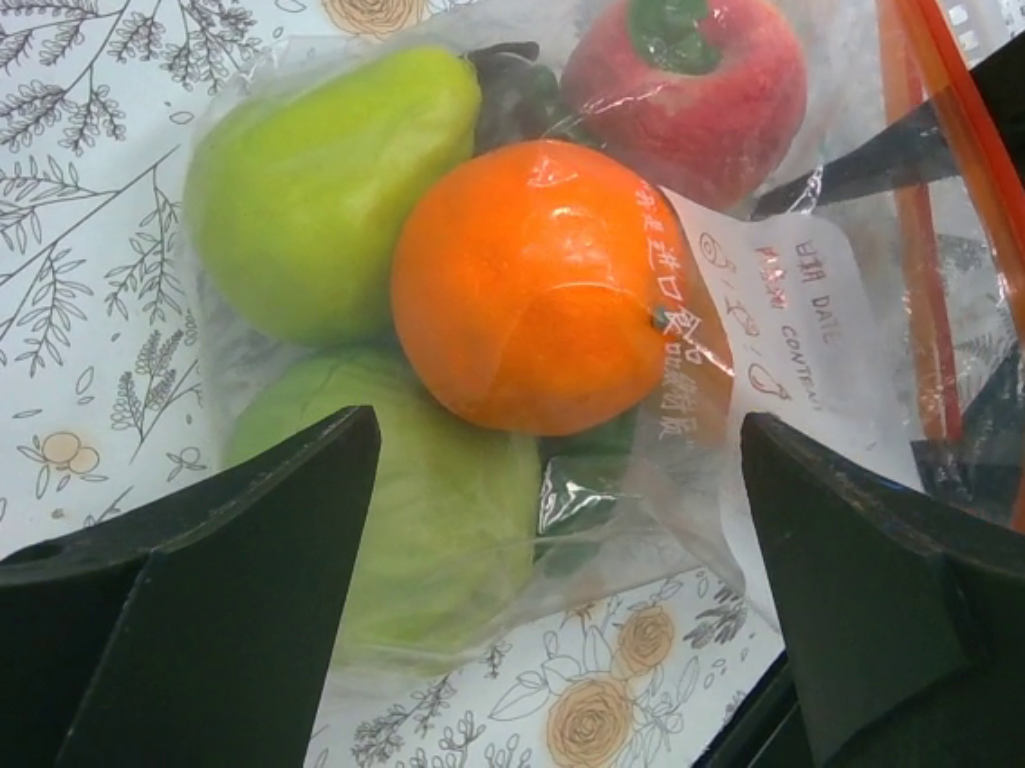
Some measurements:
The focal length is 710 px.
> To slide the light green fruit near (x=316, y=193) away from the centre of the photo, which side of it should you push on, right or left?
right
> If a tape measure were stretched from the orange near (x=533, y=282) to the light green fruit near (x=316, y=193), which way would it unroll in the image, right or left?
left
